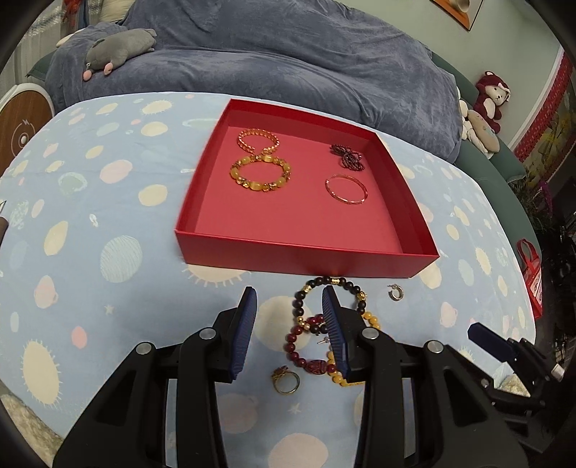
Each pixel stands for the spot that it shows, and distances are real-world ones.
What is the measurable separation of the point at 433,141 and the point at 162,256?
1228 millimetres

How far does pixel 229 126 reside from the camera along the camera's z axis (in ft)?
1.005

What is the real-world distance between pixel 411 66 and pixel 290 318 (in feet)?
5.016

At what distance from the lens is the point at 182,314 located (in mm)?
151

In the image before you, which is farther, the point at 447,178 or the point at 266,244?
the point at 447,178

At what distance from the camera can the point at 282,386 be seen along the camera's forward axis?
139 millimetres

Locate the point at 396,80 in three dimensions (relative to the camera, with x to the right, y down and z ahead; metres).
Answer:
(0.618, -0.873, 0.925)

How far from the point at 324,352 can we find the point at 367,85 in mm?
1210

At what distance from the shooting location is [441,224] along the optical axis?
312 millimetres

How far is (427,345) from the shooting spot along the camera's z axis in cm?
6.6

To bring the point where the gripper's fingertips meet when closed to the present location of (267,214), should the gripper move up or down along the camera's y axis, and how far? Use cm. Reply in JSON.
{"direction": "up", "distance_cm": 5.5}

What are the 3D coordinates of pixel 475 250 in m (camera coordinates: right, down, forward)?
(0.353, 0.030, 0.307)

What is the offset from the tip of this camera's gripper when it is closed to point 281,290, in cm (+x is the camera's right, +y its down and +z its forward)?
(-0.5, 1.3, 5.4)

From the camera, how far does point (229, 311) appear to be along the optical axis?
3.78 inches

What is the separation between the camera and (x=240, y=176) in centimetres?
24.4

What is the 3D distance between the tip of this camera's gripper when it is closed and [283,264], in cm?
4.8

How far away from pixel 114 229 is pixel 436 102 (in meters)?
1.501

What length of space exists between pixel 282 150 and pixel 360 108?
0.711 m

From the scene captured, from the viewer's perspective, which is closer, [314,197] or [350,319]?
[350,319]

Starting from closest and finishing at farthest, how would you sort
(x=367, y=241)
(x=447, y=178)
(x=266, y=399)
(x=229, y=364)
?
(x=229, y=364), (x=266, y=399), (x=367, y=241), (x=447, y=178)

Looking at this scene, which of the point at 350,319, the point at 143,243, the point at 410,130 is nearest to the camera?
the point at 350,319

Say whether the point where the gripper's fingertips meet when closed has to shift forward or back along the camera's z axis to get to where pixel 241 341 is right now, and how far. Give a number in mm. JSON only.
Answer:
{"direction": "back", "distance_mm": 47}

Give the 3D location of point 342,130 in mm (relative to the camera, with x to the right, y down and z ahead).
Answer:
(88, -166, 321)

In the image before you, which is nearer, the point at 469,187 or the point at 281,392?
the point at 281,392

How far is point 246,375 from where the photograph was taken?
0.138 meters

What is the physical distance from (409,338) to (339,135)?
30.6 cm

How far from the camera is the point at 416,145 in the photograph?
90.1 centimetres
